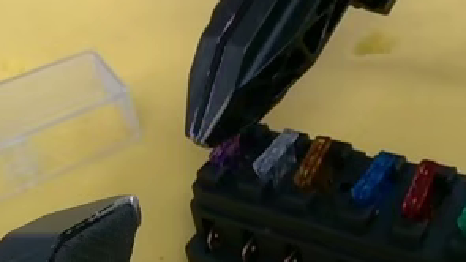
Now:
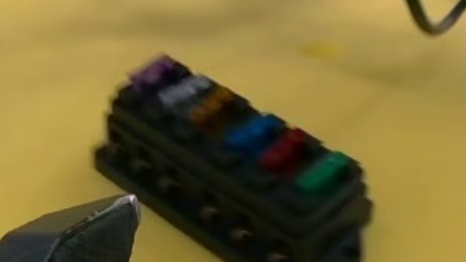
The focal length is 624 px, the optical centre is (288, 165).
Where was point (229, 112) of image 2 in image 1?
[334, 164]
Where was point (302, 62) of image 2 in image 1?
[356, 56]
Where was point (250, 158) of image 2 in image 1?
[386, 214]
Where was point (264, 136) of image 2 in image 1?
[388, 180]
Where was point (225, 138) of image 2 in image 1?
[344, 192]
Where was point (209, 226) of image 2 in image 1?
out of view
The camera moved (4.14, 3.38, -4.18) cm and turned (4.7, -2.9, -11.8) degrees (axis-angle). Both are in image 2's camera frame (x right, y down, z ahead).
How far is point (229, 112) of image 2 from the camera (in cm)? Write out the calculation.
Same point in image 1: (334, 164)
Lens distortion: small
With the camera's turn undone = (334, 164) rotated by (-4.7, 2.9, 11.8) degrees = (360, 228)
Parallax in x = 360 - 229 = 131 px
Pixels from centre = 360 - 288 = 72 px
Depth = (focal length * move right - pixels from centre * move ahead) / parallax = (624 * 4.14 - 72 * (-4.18)) / 131 = (2583.36 - (-300.96)) / 131 = 2884.32 / 131 = 22.0 cm
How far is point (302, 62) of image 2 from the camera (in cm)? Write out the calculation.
Same point in image 1: (356, 56)
Lens distortion: small
With the camera's turn undone = (356, 56) rotated by (-4.7, 2.9, 11.8) degrees = (403, 126)
Parallax in x = 403 - 302 = 101 px
Pixels from centre = 403 - 288 = 115 px
Depth = (focal length * move right - pixels from centre * move ahead) / parallax = (624 * 4.14 - 115 * (-4.18)) / 101 = (2583.36 - (-480.7)) / 101 = 3064.06 / 101 = 30.3 cm
